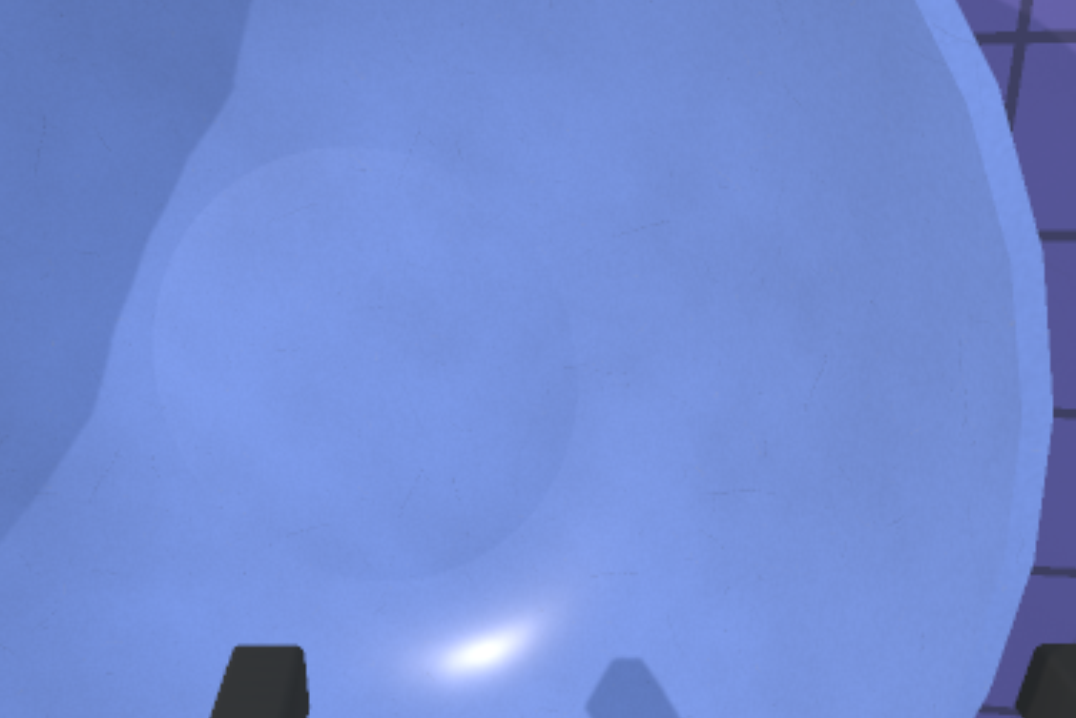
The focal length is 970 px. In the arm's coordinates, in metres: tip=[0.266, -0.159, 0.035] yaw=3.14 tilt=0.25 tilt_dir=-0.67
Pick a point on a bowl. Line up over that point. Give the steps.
Bowl: at (319, 364)
Spot straight below the gripper: (671, 540)
Error right in the image ~ -0.066 m
Error up in the image ~ 0.025 m
Image right, in the arm's axes = (cos(yaw), sin(yaw)) = (cos(3.14), sin(3.14)) = (-1.000, 0.002)
Image up, in the arm's axes = (-sin(yaw), cos(yaw)) = (-0.002, -1.000)
Move = error right * image right + error up * image up = -0.066 * (-1.000, 0.002) + 0.025 * (-0.002, -1.000) = (0.066, -0.025) m
New position = tip + move = (0.266, -0.159) + (0.066, -0.025) = (0.332, -0.184) m
Length of the move = sqrt(0.066**2 + (-0.025)**2) = 0.071 m
Lined up before moving (within 0.02 m)? 0.071 >= 0.02, so no
